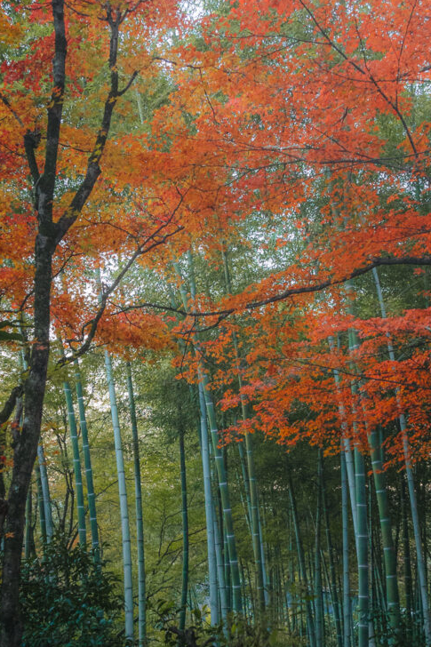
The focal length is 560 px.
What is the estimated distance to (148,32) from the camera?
4.23m

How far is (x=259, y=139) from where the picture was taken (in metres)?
3.95

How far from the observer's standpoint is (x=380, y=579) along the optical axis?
859 cm

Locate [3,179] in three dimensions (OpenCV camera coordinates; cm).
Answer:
(-165, -111, 457)

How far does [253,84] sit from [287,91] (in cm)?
23

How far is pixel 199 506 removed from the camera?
1177 cm

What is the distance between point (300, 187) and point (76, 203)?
1.58 meters

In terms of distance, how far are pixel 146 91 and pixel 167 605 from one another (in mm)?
5135

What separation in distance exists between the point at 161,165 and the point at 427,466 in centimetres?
641

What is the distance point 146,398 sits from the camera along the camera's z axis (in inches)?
370

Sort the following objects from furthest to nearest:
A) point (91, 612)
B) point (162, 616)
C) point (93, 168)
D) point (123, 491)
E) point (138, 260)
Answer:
point (123, 491) → point (138, 260) → point (91, 612) → point (93, 168) → point (162, 616)

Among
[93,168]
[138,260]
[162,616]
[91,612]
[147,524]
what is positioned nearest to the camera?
[162,616]

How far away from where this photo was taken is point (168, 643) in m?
2.35

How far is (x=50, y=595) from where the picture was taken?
4763mm

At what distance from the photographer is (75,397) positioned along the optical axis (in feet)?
29.3

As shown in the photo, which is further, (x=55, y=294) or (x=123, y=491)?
(x=123, y=491)

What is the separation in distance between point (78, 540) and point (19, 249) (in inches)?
238

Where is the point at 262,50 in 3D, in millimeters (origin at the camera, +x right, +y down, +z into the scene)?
(325, -1846, 4006)

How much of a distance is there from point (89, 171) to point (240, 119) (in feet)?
4.00

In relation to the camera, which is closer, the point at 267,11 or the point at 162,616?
the point at 162,616

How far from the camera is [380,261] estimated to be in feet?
11.6

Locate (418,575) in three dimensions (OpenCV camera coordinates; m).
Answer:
(2.59, 3.23, 6.87)

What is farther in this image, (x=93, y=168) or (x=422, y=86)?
(x=422, y=86)
